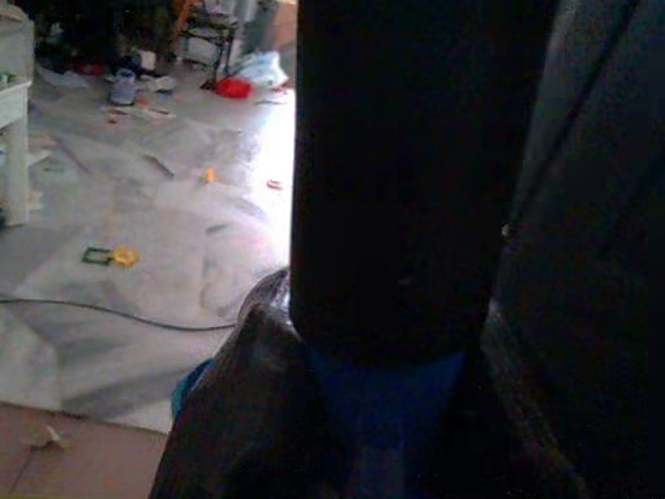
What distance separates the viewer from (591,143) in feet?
2.451

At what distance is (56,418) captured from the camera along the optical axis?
0.979 meters

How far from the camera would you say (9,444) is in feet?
2.966

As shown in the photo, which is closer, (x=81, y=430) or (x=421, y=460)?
(x=421, y=460)

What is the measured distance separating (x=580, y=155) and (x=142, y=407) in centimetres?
91.7

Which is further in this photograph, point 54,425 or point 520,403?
point 54,425

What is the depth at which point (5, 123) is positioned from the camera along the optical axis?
50.33 inches

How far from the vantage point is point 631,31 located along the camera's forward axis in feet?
2.268

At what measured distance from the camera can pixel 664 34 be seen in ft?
2.215

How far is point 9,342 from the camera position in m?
1.103

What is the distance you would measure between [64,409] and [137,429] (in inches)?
5.69

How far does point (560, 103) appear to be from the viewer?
748 mm

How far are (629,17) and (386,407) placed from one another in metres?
0.788

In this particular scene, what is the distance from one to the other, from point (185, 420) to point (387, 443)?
2.6 cm

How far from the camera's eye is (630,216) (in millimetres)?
748

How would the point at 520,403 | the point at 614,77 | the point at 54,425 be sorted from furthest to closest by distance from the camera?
1. the point at 54,425
2. the point at 614,77
3. the point at 520,403

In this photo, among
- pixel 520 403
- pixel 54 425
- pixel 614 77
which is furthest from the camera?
pixel 54 425

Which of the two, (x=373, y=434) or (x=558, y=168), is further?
(x=558, y=168)

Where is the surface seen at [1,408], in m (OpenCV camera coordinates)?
(-0.616, 0.296, 0.961)

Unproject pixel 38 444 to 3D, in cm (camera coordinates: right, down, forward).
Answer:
(-52.4, 34.8, 92.0)

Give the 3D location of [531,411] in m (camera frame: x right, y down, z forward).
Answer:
(0.023, 0.018, 0.061)

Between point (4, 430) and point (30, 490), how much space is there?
0.449 ft

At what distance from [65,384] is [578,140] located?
102.5cm
